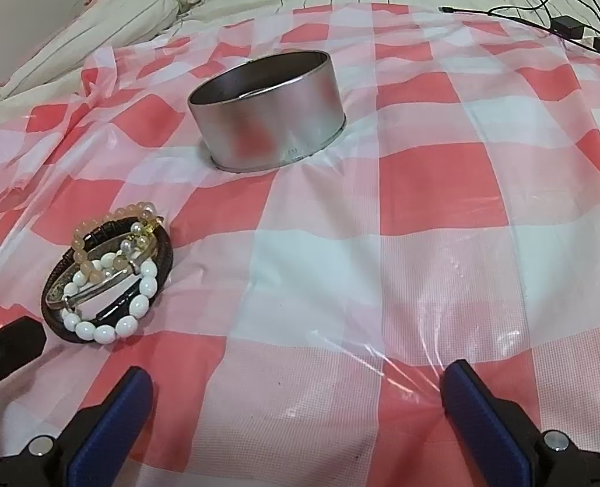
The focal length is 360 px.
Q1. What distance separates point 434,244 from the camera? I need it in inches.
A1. ~5.2 inches

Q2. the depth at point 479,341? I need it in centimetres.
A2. ~10.3 centimetres

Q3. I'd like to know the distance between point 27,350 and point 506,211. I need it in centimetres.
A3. ~20.8 centimetres

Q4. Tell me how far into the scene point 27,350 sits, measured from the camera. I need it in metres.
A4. ~0.112 metres

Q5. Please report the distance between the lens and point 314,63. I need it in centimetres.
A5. ~23.5 centimetres

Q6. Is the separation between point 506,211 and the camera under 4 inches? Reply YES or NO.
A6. NO

